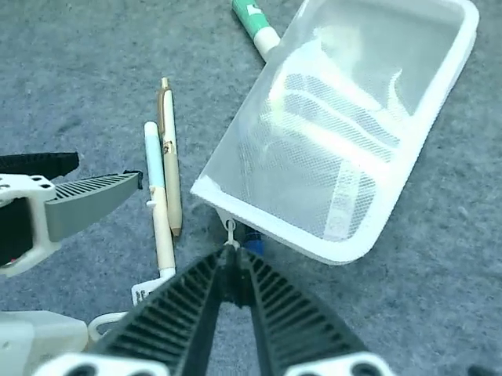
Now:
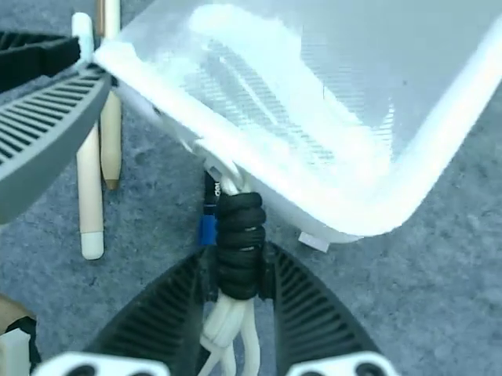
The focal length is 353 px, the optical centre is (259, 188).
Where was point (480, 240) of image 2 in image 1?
[474, 226]
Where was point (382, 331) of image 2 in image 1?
[410, 316]
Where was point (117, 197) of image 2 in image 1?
[181, 242]
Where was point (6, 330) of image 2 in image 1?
hidden
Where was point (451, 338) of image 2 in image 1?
[473, 314]
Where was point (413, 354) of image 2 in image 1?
[443, 333]
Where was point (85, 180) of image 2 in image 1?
[157, 232]
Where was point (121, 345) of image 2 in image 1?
on the gripper
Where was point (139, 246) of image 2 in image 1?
hidden
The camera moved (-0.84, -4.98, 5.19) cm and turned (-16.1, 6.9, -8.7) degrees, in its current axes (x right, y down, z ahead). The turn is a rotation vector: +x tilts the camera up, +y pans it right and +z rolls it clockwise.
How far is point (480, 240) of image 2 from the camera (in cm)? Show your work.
Same point in image 1: (474, 226)
Lens distortion: small
Corrected for the turn = (474, 226) rotated by (16.1, -6.9, 8.7) degrees = (419, 154)
Parallax in y = 154 - 240 = -86 px
Pixels from centre = 154 - 188 = -34 px
Depth = (focal length * move down - pixels from centre * move ahead) / parallax = (353 * (-4.98) - (-34) * 5.19) / (-86) = (-1757.94 - (-176.46)) / (-86) = -1581.48 / (-86) = 18.4 cm
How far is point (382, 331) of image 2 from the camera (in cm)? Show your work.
Same point in image 1: (410, 316)
Lens distortion: small
Corrected for the turn = (410, 316) rotated by (16.1, -6.9, 8.7) degrees = (343, 225)
Parallax in y = 225 - 331 = -106 px
Pixels from centre = 225 - 188 = 37 px
Depth = (focal length * move down - pixels from centre * move ahead) / parallax = (353 * (-4.98) - 37 * 5.19) / (-106) = (-1757.94 - 192.03) / (-106) = -1949.97 / (-106) = 18.4 cm
